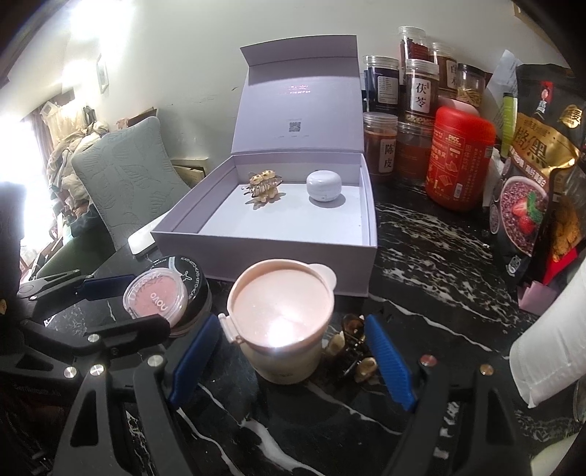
Query: check: width of the pink lid seen at <282, 315> < 2 cm? True or false?
Result: false
Query: Estimate the small white round case seen at <324, 188>'s real width, not how big it looks in the image.
Result: 4.9 cm wide.
Query: Between the gold hair clip seen at <264, 185> and the open lavender gift box seen at <278, 252>, which is nearer the lens?
Result: Closer: the open lavender gift box
Query: how far is it the black-lidded powder jar seen at <194, 285> to the grey cushion seen at <128, 175>
Result: It comes to 84.0 cm.
Query: In this image, which is closer: the pink blush compact seen at <158, 294> or the small white round case seen at <324, 188>?
Result: The pink blush compact, I think.
